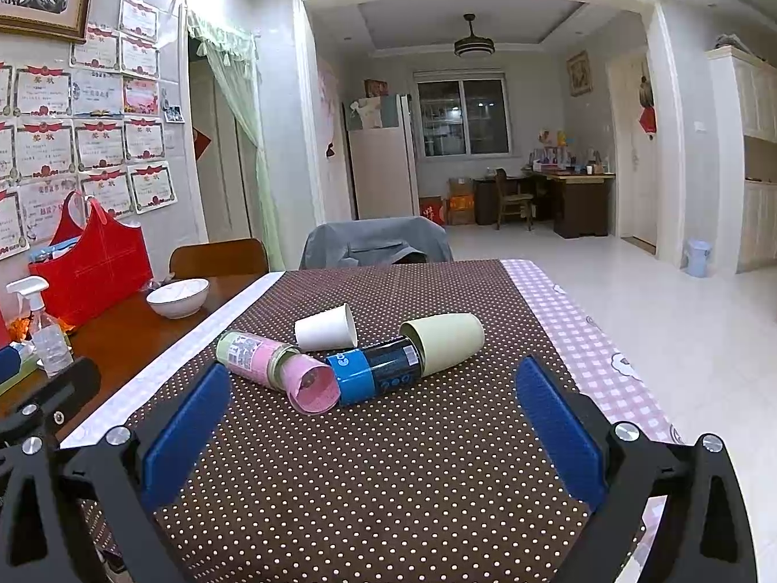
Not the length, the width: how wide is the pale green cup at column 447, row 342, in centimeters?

7.1 centimeters

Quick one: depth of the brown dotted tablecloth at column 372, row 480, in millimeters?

293 millimeters

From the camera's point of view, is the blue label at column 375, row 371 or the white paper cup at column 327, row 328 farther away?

The white paper cup

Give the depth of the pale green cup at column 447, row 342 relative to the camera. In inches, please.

17.3 inches

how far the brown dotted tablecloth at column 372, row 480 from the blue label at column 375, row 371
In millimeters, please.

136 millimeters

